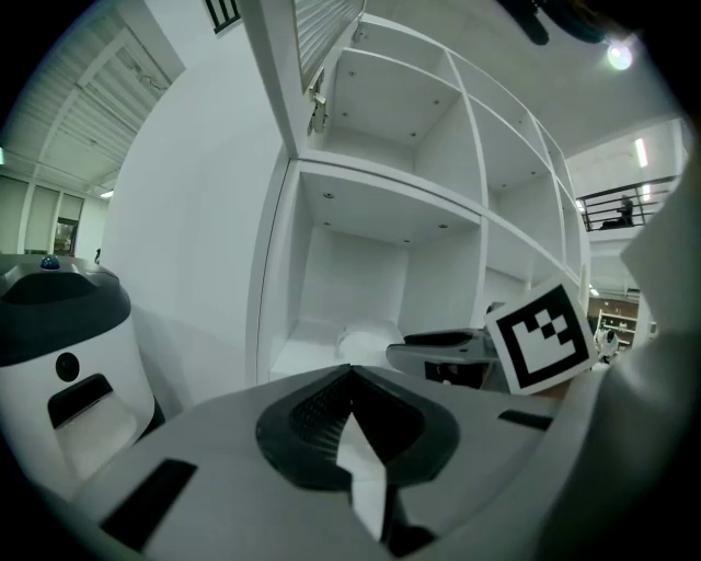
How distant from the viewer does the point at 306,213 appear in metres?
0.26

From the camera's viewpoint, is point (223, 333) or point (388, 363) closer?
point (388, 363)

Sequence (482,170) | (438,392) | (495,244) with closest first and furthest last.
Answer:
(438,392), (482,170), (495,244)

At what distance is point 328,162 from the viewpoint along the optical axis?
0.543 feet

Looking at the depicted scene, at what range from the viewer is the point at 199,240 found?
38.5cm

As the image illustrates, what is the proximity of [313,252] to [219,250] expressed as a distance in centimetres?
28.3

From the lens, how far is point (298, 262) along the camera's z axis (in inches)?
10.82

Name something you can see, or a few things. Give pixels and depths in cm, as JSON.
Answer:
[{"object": "pack", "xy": [367, 341], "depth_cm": 22.9}]

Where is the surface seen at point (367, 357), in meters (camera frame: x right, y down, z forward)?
(0.023, 0.103, 0.211)

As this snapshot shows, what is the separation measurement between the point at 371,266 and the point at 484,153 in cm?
51.3

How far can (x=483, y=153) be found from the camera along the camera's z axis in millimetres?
353

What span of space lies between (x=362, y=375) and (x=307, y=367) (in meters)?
0.13

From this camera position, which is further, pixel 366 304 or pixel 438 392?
pixel 366 304

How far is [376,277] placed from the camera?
429mm

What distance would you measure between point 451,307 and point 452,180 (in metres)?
0.25

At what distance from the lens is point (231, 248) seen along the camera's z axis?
40.0 cm

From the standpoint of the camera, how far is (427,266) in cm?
33.3

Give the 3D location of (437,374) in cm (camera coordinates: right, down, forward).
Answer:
(8.3, 8.8, 13.5)
